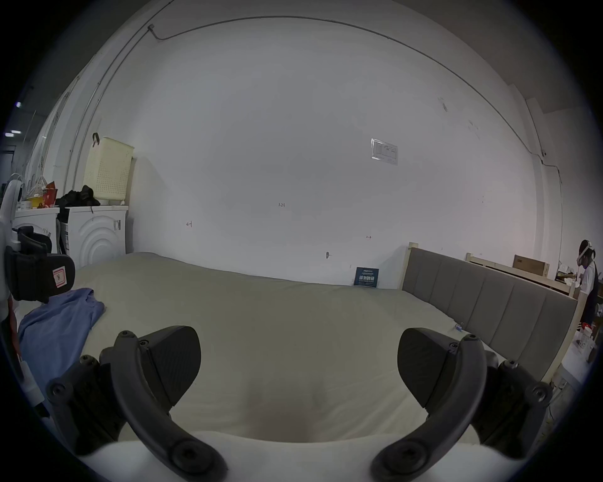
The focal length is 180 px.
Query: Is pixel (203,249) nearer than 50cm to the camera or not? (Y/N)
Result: N
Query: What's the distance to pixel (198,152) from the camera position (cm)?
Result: about 102.9cm
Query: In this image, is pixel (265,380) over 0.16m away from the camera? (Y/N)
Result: Y
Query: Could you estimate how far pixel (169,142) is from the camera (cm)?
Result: about 99.8cm
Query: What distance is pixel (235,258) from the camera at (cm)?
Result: about 112.0cm
